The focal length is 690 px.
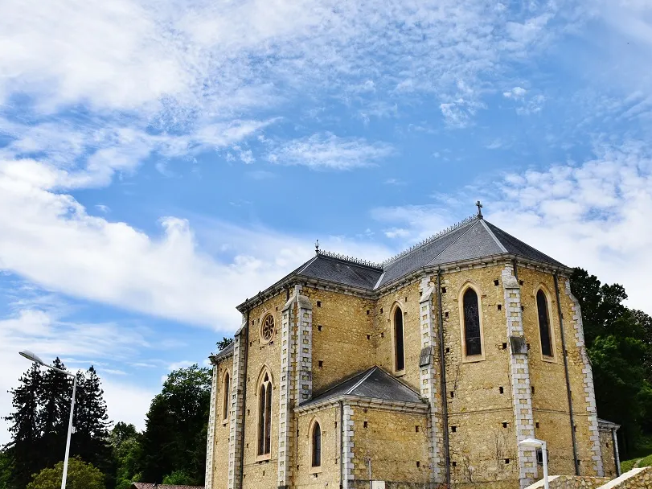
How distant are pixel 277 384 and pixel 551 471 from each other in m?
13.9

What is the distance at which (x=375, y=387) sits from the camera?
3250 centimetres

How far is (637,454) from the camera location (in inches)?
1785

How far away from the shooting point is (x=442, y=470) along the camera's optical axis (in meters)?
31.0

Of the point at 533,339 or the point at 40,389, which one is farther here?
the point at 40,389

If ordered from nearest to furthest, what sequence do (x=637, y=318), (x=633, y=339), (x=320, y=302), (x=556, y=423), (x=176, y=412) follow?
(x=556, y=423), (x=320, y=302), (x=633, y=339), (x=637, y=318), (x=176, y=412)

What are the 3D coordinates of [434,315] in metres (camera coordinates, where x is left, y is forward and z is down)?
(-5.18, 33.15, 3.41)

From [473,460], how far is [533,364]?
5040 mm

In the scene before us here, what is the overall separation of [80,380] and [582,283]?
53.1 m

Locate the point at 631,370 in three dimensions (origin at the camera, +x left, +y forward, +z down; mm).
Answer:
(-19877, 45449, 8200)

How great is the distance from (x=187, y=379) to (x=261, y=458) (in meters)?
35.9

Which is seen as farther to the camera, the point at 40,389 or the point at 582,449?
the point at 40,389

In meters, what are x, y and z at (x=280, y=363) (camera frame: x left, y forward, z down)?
(2.33, 35.70, 6.17)

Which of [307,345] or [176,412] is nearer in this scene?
[307,345]

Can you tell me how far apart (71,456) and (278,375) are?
36.8m

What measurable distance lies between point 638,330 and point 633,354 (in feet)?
13.7

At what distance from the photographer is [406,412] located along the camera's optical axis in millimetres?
31405

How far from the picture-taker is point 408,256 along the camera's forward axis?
135 feet

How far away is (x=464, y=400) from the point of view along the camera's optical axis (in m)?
31.6

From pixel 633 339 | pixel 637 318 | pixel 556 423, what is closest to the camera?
pixel 556 423

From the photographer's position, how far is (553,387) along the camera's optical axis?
3151 centimetres

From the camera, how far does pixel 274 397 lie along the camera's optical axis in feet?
119

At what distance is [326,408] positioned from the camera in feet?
103
